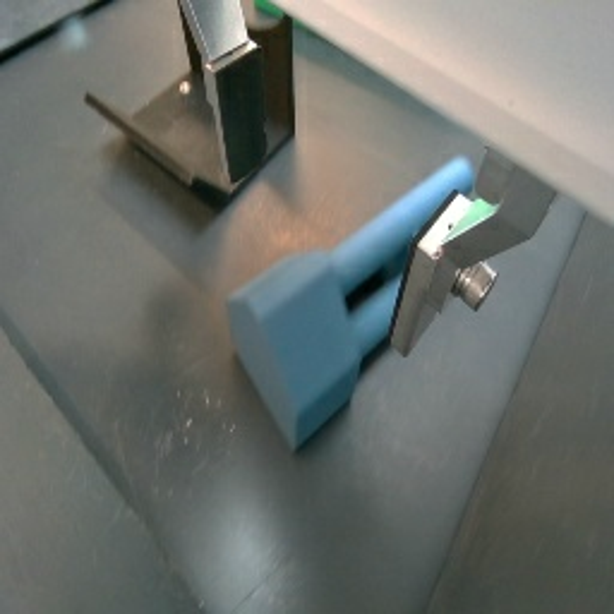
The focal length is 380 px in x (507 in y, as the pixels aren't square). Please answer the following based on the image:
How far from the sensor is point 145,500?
0.611ft

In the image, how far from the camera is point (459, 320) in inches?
8.98

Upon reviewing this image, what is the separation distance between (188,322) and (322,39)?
0.896 ft

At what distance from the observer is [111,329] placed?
0.231 m

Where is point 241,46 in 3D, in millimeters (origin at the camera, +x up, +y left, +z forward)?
(77, 23, 146)

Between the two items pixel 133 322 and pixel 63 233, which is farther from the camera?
pixel 63 233

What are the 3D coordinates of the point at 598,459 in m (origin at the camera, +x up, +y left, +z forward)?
(-0.045, -0.119, 0.147)

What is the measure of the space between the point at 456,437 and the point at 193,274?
0.176 m

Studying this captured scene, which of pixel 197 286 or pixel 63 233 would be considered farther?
pixel 63 233

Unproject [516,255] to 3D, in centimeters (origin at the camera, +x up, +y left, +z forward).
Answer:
(2.6, -14.6, 24.9)

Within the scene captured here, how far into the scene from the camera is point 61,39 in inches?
15.35

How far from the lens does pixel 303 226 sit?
0.870 ft

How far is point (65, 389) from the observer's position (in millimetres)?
214

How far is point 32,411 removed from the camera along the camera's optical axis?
0.188 m

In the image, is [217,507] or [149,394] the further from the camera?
[149,394]

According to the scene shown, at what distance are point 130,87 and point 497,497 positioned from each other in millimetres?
377

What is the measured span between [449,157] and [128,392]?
0.263 metres

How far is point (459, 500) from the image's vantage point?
0.183 metres

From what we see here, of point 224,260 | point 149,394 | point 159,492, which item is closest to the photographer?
point 159,492

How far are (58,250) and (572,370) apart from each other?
0.318 meters

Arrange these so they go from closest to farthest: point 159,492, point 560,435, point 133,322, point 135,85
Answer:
point 560,435
point 159,492
point 133,322
point 135,85

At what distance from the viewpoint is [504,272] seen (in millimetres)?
243

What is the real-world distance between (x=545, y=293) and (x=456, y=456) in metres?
0.108
